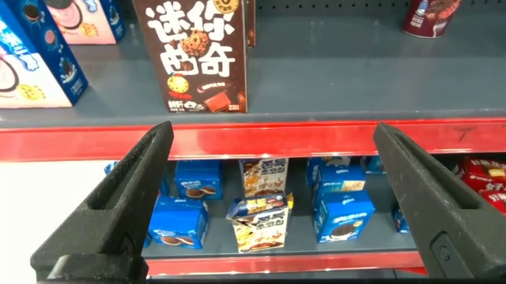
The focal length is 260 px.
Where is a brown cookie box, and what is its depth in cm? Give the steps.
Location: (202, 55)
Edge pixels: (150, 56), (245, 56)
Apparent size = 245 - 150 = 95 px
Real size ≈ 9.8 cm
Depth = focal length × real size / apparent size = 260 × 9.8 / 95 = 26.8 cm
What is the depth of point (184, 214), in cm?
59.6
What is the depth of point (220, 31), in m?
0.237
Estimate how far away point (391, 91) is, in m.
0.307
